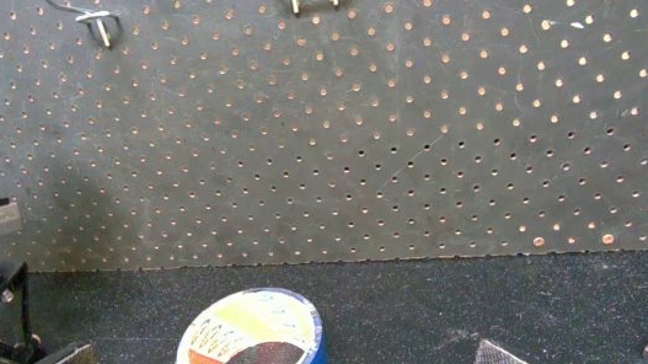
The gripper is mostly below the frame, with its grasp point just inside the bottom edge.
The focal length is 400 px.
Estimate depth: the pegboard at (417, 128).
30.9 centimeters
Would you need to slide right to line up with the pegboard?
yep
